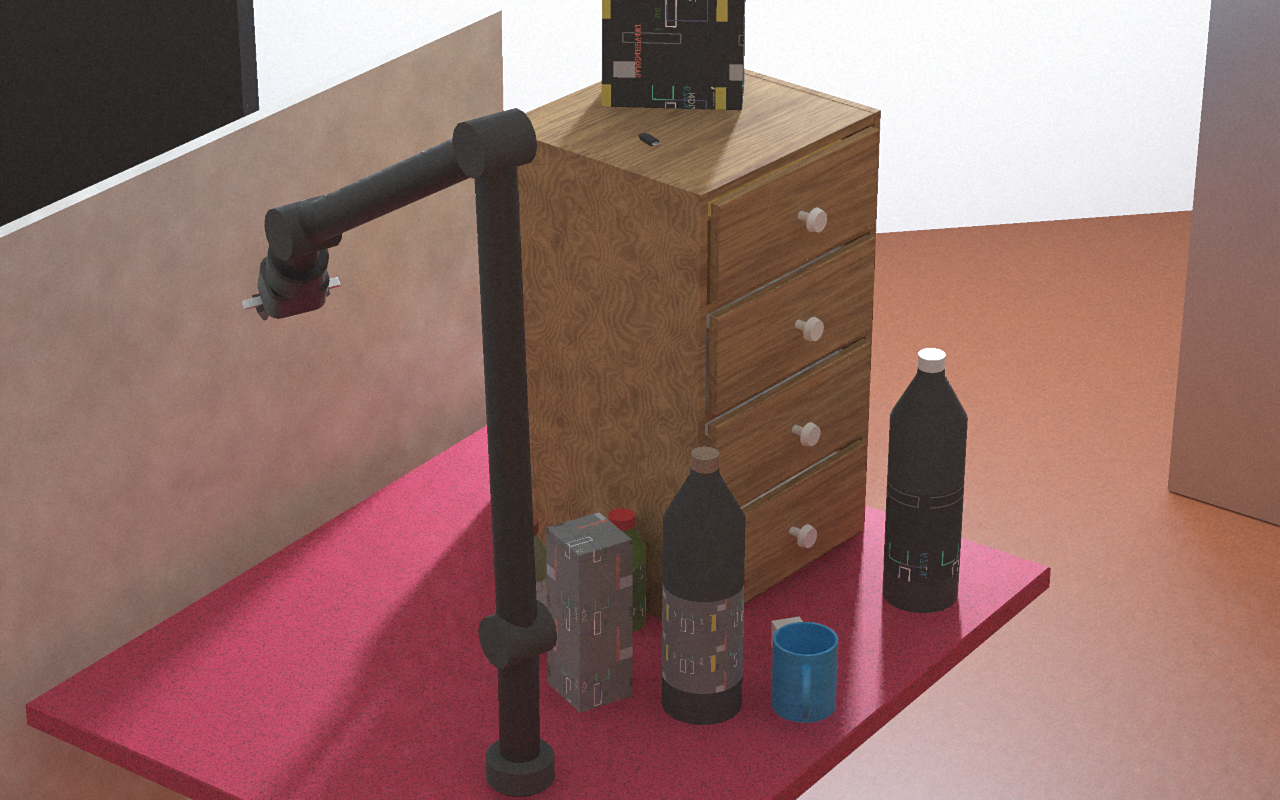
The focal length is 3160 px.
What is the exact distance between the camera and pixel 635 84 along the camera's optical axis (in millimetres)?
3563

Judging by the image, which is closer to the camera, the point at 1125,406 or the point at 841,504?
the point at 841,504

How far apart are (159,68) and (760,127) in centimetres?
120.7

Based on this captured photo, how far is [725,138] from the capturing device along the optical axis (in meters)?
3.495

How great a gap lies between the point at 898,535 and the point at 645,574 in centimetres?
29.3

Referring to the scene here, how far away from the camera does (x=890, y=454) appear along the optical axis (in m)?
3.589

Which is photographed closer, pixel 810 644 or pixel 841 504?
pixel 810 644

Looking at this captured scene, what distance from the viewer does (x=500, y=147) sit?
3.003 meters

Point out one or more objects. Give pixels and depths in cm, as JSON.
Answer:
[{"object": "box", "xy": [590, 611], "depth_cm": 340.4}]

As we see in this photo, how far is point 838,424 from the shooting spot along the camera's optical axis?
3679mm

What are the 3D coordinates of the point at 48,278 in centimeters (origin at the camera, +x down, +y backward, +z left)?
(-13.1, -339.8, 63.5)

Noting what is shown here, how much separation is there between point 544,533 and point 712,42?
0.616 metres

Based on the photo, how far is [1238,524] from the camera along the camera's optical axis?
5363 mm

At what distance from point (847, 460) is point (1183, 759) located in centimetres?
124.7

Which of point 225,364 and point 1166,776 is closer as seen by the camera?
point 225,364

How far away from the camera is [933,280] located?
623.3 centimetres

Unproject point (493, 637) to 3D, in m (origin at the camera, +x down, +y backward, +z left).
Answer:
(0.243, -3.240, 0.150)

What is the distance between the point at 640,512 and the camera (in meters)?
3.591
